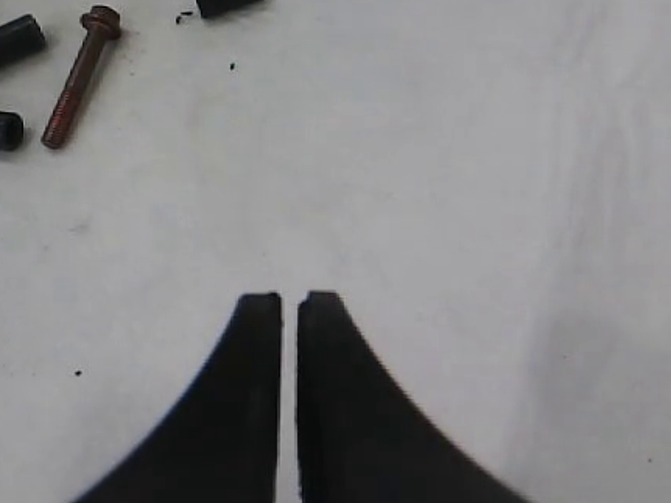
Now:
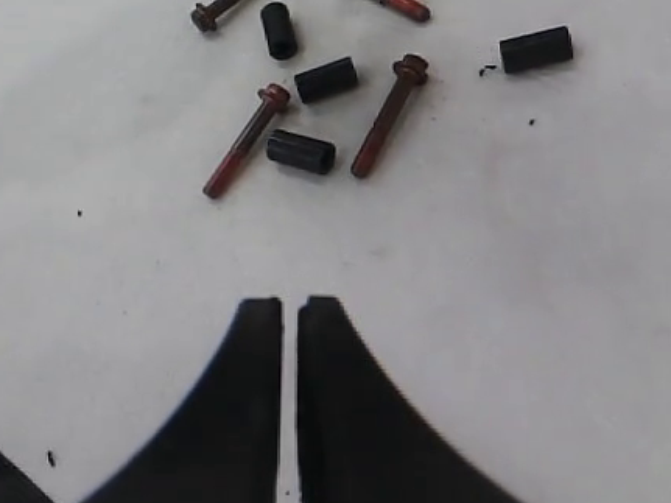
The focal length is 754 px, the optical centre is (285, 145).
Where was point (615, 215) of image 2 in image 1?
[318, 150]
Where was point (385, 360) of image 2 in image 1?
[95, 346]
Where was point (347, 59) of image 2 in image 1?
[28, 18]
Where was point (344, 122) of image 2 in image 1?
[31, 88]
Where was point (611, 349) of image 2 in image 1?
[324, 285]
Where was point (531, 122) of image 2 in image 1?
[232, 66]
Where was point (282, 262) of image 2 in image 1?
out of view
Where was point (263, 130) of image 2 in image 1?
out of view
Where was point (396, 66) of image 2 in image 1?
[84, 19]
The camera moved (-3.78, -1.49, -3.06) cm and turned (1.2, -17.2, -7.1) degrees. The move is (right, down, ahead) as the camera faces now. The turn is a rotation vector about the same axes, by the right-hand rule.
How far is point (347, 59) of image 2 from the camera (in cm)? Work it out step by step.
Same point in image 1: (28, 18)
Lens distortion: small
Corrected for the turn = (28, 18) rotated by (-1.2, 17.2, 7.1) degrees = (279, 25)
Parallax in x = 279 − 347 = -68 px
Pixels from centre = 279 − 285 = -6 px
Depth = (focal length × move right − pixels from centre × move ahead) / parallax = (754 × (-3.78) − (-6) × (-3.06)) / (-68) = (-2850.12 − 18.36) / (-68) = -2868.48 / (-68) = 42.2 cm
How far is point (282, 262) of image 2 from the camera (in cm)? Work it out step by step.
Same point in image 1: out of view, so can't triangulate
Depth ≈ 38.8 cm
